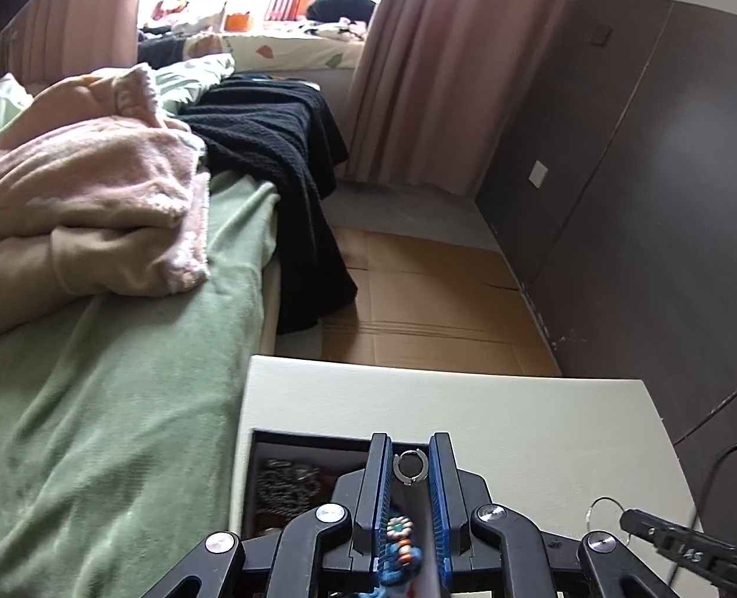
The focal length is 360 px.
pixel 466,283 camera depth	1.164 m
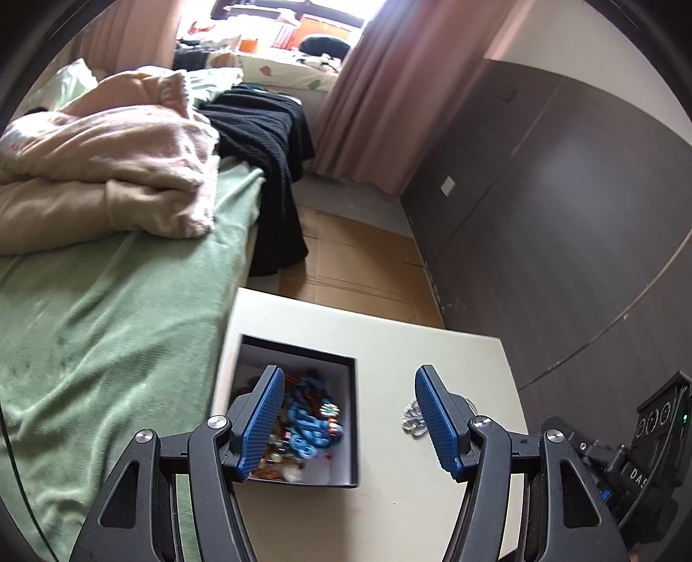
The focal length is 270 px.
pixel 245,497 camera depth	0.165 m
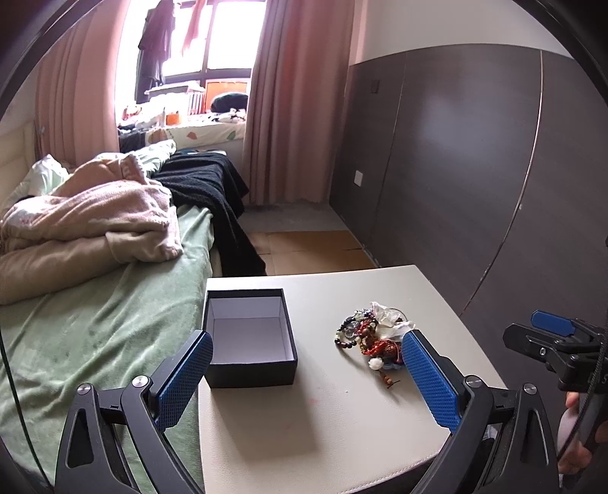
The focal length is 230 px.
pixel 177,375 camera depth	0.070 m
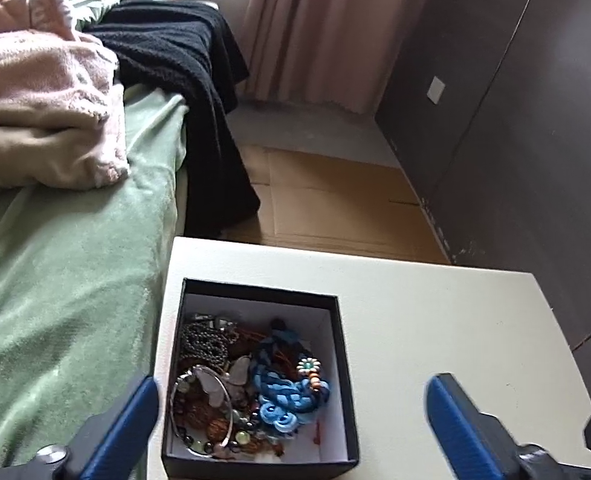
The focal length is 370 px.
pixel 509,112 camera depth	0.869 m
